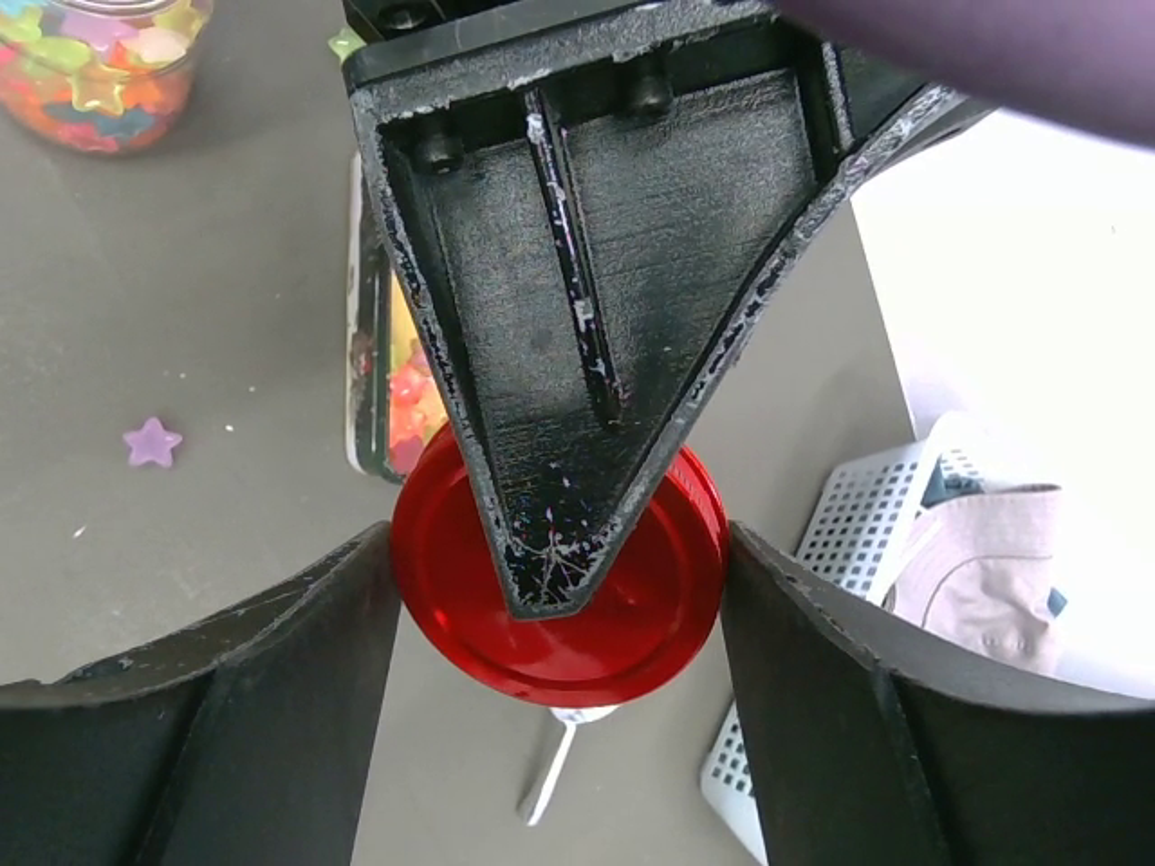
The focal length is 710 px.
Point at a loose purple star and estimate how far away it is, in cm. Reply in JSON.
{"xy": [152, 442], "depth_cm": 30.6}
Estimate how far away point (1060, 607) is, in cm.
58.6
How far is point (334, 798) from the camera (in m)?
0.100
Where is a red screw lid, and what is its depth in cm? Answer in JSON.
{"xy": [452, 587], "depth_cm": 13.3}
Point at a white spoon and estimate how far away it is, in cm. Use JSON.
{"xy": [551, 783], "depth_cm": 42.0}
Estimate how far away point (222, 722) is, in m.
0.068
